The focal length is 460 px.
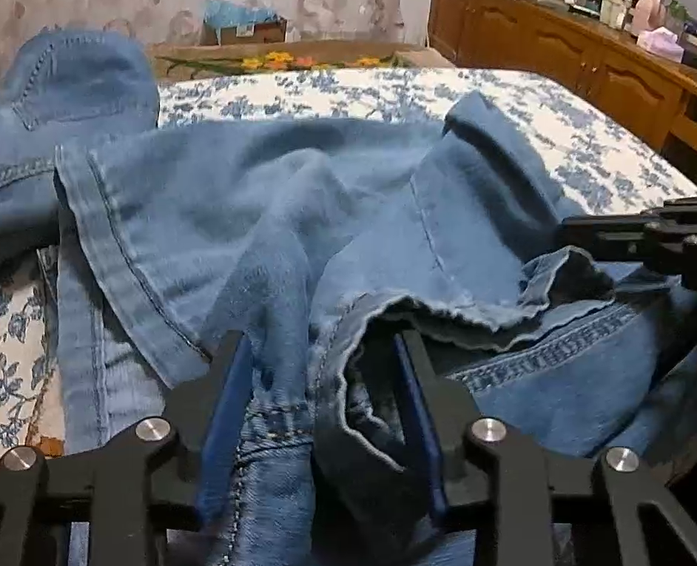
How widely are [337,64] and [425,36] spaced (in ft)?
3.708

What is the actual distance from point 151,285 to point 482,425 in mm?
117

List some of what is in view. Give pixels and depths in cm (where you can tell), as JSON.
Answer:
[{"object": "wooden sideboard", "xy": [553, 53], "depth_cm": 141.0}, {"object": "pants", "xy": [259, 209]}, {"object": "bed", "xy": [591, 149], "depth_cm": 39.8}]

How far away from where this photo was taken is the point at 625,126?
1225mm

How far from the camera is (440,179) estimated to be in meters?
0.218

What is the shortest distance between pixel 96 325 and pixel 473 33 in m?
2.091

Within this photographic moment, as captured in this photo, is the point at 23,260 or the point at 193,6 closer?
the point at 23,260

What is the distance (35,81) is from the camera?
0.289 m

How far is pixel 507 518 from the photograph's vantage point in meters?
0.059

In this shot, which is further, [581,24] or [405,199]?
[581,24]

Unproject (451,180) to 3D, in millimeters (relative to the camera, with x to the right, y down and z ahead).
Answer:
(51, -49, 217)

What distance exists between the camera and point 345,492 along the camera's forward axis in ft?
0.357

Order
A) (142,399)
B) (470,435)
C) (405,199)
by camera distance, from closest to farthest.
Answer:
(470,435), (142,399), (405,199)

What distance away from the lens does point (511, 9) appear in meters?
1.519

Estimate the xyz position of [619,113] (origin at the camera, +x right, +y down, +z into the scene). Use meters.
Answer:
(0.894, -0.520, 1.227)

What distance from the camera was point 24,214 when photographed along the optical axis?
19.0 cm

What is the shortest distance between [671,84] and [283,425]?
1.465 meters

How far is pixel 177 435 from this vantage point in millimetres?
75
